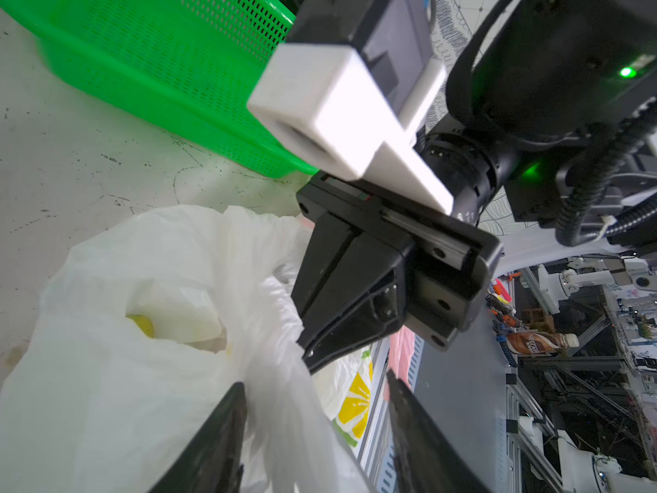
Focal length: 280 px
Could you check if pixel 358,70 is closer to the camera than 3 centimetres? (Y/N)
N
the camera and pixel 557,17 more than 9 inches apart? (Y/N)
N
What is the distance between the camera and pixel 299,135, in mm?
Close to 76 millimetres.
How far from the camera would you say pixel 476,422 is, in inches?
26.0 inches.
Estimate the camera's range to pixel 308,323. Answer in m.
It's 0.121 metres away.
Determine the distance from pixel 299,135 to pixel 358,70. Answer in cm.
It comes to 2.2 centimetres.
